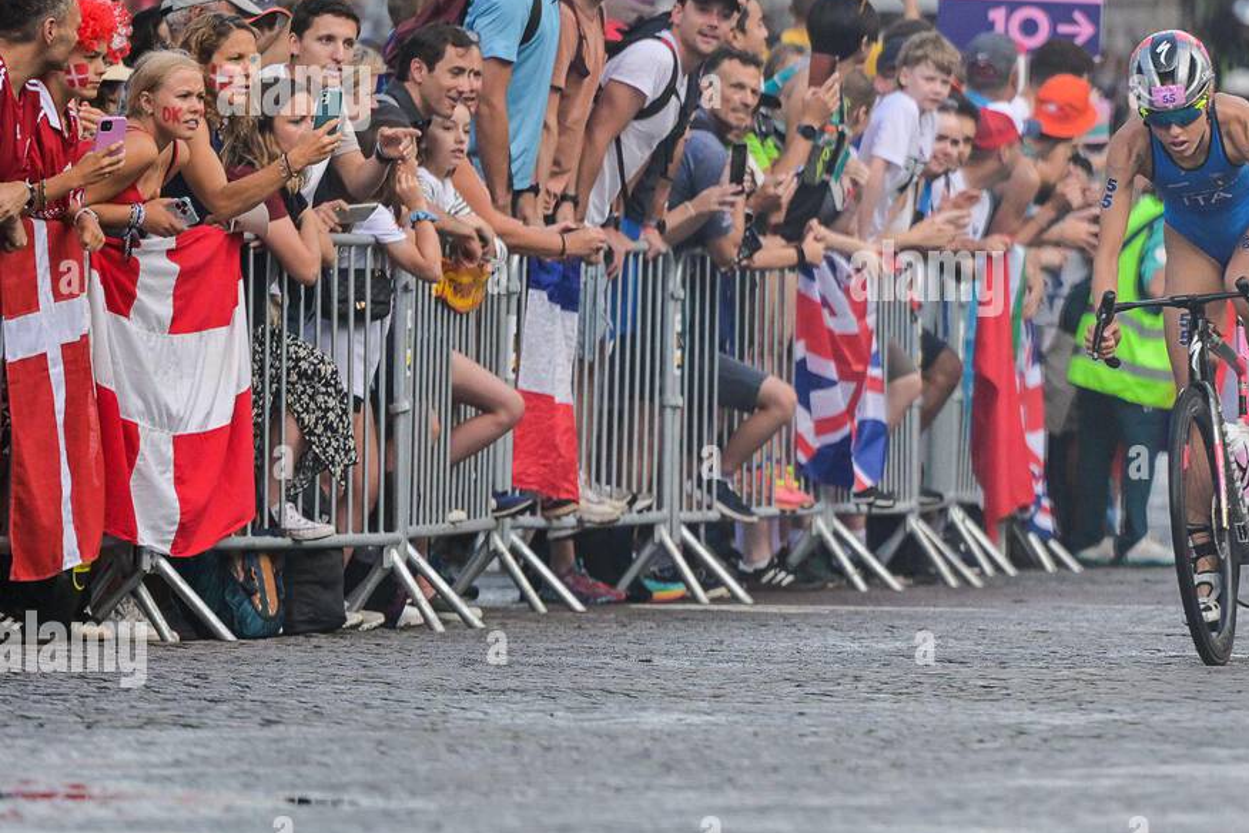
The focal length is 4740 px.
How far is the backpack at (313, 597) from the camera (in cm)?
1328.1
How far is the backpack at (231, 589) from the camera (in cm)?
1312.5
